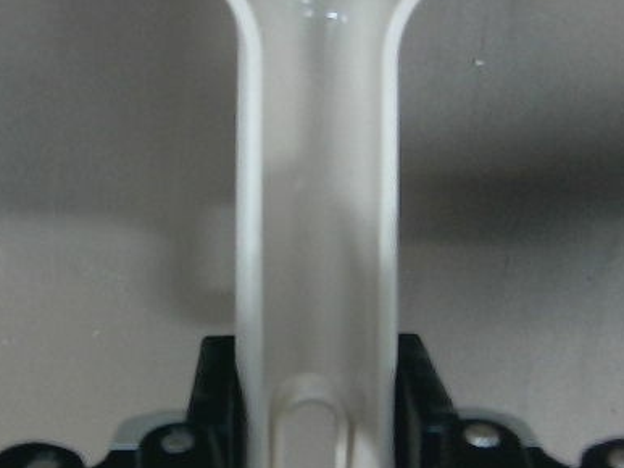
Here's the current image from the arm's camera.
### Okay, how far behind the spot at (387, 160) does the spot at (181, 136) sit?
6.5 cm

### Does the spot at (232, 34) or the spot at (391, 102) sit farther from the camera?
The spot at (232, 34)

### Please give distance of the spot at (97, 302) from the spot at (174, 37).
8.2 cm

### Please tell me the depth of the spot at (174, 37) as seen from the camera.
20.5 cm

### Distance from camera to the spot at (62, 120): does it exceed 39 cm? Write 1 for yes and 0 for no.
0

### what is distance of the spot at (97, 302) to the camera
22.5 cm

